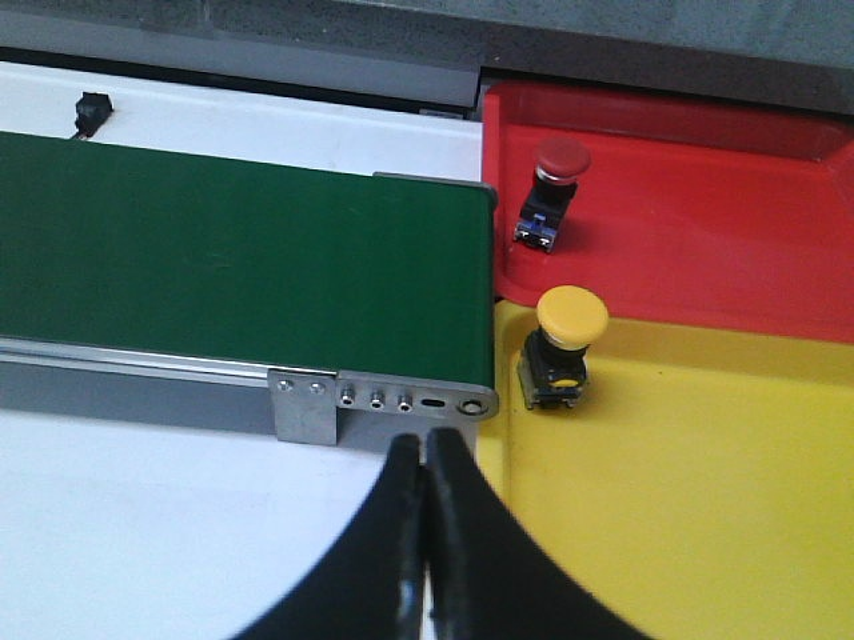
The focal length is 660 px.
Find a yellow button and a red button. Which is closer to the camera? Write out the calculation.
Yellow button: at (570, 312), depth ~ 34.7 cm
Red button: at (562, 156), depth ~ 43.2 cm
Compare the depths: 34.7 < 43.2
Answer: yellow button
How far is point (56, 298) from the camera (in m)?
0.332
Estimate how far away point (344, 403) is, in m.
0.326
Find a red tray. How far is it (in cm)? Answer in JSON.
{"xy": [710, 219], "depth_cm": 52.1}
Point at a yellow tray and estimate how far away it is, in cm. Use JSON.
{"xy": [689, 492], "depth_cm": 36.8}
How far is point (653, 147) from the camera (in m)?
0.577
